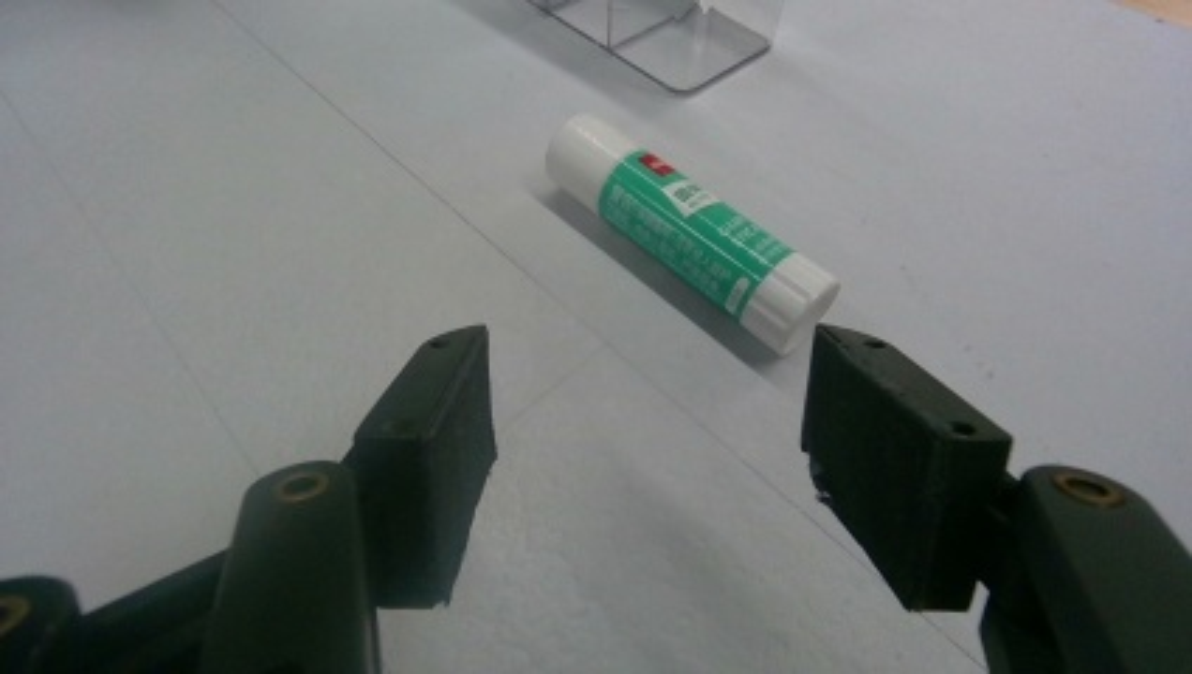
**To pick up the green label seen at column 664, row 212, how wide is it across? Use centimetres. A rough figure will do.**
I'd put it at 2 centimetres.

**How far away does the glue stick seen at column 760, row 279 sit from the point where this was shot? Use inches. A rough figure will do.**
Looks like 6 inches.

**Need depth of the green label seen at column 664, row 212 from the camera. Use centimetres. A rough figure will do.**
Maybe 17 centimetres.

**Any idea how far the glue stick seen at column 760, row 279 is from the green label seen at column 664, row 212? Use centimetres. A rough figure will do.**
I get 3 centimetres.

